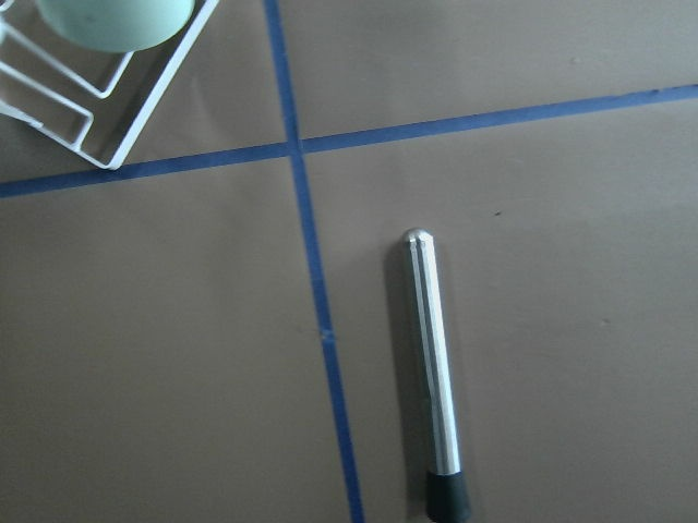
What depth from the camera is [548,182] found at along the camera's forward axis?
0.36m

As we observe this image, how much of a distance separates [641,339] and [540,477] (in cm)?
12.9

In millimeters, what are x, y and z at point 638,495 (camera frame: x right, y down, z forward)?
(224, 179, 391)

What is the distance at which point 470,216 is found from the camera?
362 mm

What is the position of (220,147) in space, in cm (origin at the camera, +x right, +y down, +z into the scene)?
(-8.7, -7.9, 34.4)

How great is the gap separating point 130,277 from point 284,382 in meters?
0.13

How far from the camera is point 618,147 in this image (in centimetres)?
36.7

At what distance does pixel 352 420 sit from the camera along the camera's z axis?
0.37 m

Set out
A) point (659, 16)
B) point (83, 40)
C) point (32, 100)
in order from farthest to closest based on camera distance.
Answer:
point (659, 16) > point (32, 100) > point (83, 40)

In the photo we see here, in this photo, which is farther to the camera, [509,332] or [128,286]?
[509,332]

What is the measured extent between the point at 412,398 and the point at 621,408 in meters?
0.16

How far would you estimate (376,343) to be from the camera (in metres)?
0.36

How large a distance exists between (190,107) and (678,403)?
0.42 m

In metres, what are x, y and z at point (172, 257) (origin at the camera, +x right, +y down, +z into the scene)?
(-0.121, -0.005, 0.348)

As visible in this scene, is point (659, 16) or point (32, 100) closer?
point (32, 100)

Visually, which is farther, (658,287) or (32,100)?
(658,287)

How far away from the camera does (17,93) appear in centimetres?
33.0

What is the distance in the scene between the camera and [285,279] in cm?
35.5

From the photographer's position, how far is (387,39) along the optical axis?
1.140 ft

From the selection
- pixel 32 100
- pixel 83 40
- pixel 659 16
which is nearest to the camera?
pixel 83 40

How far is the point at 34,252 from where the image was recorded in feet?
1.11

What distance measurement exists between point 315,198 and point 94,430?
0.22 meters

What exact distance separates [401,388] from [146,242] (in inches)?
8.12
